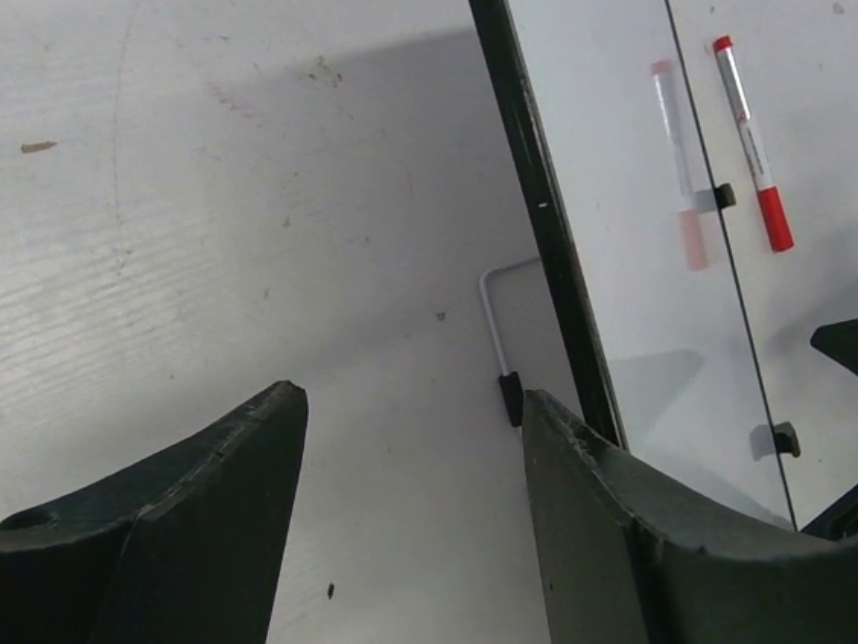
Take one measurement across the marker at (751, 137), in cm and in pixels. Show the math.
Physical size ≈ 14.2 cm
Edge pixels: (722, 37), (784, 251)
Size in pixels = √((784 − 722)² + (251 − 37)²) = 223 px
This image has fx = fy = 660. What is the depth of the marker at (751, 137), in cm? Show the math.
Depth = focal length × physical size / size in pixels = 660 × 14.2 / 223 = 42.0 cm
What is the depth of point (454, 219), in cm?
33.2
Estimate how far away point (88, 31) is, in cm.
26.5
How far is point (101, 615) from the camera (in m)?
0.06
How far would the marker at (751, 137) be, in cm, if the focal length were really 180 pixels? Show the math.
Depth = focal length × physical size / size in pixels = 180 × 14.2 / 223 = 11.5 cm
